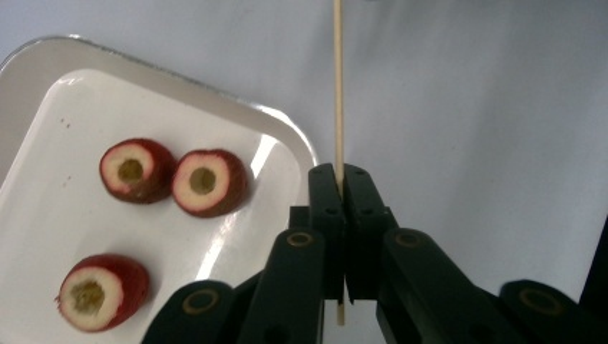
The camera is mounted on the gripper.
Query: closer to camera: the spot at pixel 347,240 or the spot at pixel 260,204?
Result: the spot at pixel 347,240
Query: Please report the distance between the lens and the white tray at 43,55.
Result: 14.0 centimeters
Query: What is the distance between the camera and the spot at pixel 304,112?
Result: 14.9 centimeters
Query: what is distance of the spot at pixel 314,125 to the camera
Result: 14.9 centimeters
Query: What distance is the spot at pixel 544,17 from the camera at?
Result: 14.9 centimeters
Query: How far does the spot at pixel 261,252 lie from the point of view of this shot?
Result: 14.2 centimeters
Query: Compute the norm of the vector from the spot at pixel 260,204 to the white tray at 43,55.
Result: 12.0 centimeters
